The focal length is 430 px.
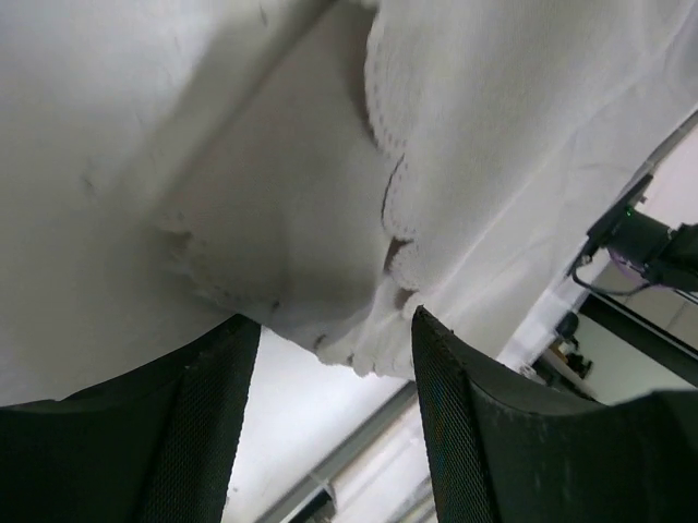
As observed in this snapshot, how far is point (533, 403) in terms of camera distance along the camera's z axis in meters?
0.07

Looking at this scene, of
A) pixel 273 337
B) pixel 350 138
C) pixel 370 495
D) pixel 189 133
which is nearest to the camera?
pixel 189 133

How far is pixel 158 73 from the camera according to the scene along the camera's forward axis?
0.08m

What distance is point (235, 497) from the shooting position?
0.764 feet

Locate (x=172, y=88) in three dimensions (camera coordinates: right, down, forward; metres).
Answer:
(-0.035, -0.035, 0.085)

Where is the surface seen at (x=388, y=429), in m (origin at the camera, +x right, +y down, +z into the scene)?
(0.034, 0.141, 0.365)

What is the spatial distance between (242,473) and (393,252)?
15.2cm

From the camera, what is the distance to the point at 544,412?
6.1 cm

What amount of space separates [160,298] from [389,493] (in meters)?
0.60

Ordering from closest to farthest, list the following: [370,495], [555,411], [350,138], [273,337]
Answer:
[555,411] < [350,138] < [273,337] < [370,495]

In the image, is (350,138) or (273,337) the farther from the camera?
(273,337)

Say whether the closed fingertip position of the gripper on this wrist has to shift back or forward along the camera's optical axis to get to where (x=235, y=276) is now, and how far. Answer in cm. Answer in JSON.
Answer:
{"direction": "back", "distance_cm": 4.4}

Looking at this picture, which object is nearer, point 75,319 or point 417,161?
point 75,319

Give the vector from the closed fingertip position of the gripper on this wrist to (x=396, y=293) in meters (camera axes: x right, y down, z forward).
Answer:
(0.024, -0.006, 0.014)

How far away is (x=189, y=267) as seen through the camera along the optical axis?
100 mm

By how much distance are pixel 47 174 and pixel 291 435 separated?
7.76 inches

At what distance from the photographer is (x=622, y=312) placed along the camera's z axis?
3.35 m

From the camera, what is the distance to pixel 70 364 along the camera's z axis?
10.6 cm

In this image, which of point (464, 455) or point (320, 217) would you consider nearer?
point (464, 455)

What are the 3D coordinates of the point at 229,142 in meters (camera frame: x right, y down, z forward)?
(-0.027, -0.028, 0.096)

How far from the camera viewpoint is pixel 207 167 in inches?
3.72

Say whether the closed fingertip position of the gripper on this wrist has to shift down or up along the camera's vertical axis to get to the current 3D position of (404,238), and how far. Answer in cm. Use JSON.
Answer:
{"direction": "up", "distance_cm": 2.6}

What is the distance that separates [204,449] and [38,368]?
45mm

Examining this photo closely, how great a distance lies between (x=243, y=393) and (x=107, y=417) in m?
0.07

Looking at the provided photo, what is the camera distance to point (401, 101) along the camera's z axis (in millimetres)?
116

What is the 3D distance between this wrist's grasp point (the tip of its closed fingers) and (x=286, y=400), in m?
0.08
